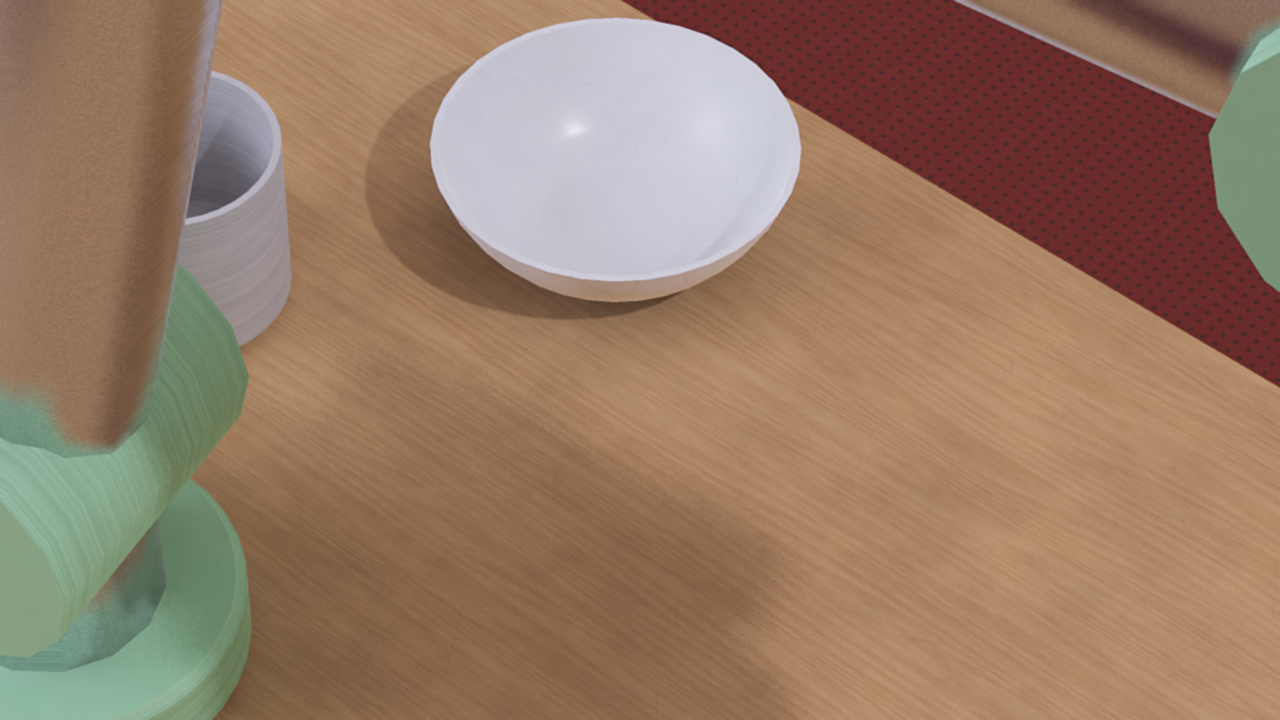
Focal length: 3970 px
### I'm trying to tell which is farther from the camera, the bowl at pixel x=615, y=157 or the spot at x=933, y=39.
the spot at x=933, y=39

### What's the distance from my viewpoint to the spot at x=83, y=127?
4.0 ft

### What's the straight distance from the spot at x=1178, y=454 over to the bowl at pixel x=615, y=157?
0.9 ft

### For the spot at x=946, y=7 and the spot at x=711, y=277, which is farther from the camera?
the spot at x=946, y=7

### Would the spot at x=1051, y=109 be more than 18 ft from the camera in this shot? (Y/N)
N

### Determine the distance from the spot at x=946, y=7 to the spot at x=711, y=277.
4.1 ft

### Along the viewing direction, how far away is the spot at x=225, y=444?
5.1 ft

